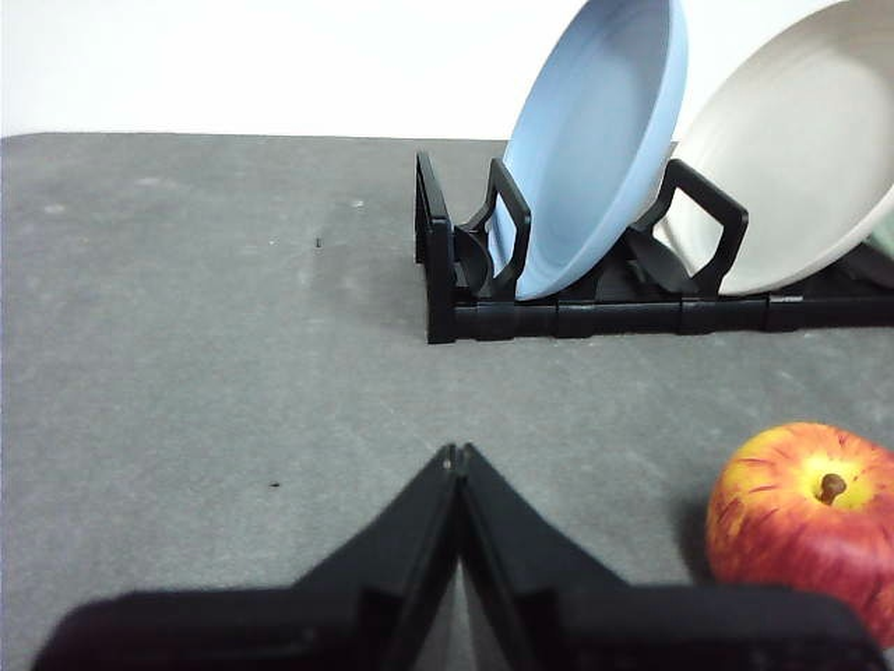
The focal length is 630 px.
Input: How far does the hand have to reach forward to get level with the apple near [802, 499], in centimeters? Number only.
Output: 5.7
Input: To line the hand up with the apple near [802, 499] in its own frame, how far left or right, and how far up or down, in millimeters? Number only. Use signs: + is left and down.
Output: [-110, 48]
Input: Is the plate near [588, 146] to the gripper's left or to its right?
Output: right
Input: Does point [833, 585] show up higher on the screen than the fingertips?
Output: nope
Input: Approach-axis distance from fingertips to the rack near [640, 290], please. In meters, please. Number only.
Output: 0.304
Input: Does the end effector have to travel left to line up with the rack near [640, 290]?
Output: nope
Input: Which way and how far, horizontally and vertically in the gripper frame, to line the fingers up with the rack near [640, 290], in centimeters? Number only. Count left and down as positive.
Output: [-12.6, 5.1]
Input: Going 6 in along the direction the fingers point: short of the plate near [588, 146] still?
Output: yep
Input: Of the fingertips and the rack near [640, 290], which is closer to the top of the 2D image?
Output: the rack near [640, 290]
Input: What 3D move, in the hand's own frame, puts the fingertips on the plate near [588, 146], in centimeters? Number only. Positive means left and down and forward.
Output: [-8.4, -4.3, 30.8]
